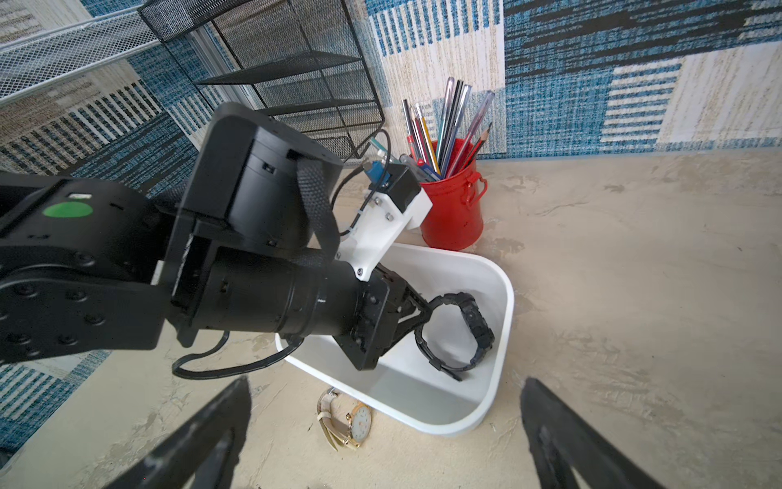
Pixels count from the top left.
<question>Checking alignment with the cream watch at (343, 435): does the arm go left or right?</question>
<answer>left</answer>
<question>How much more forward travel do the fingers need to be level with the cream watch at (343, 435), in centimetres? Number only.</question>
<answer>10.9</answer>
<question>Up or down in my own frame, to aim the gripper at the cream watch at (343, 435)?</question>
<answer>down</answer>
